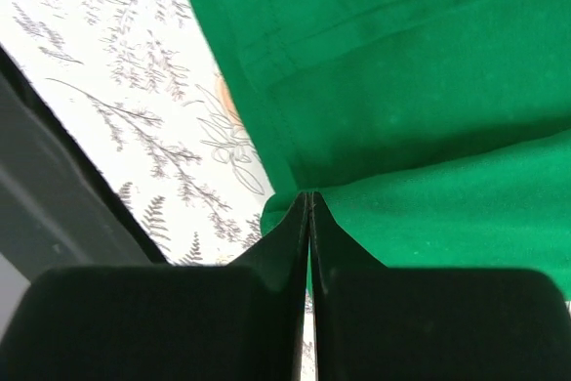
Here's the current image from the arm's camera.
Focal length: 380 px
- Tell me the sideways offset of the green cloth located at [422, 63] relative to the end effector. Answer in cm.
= right 4.3
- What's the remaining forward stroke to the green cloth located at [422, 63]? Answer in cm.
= 3.9
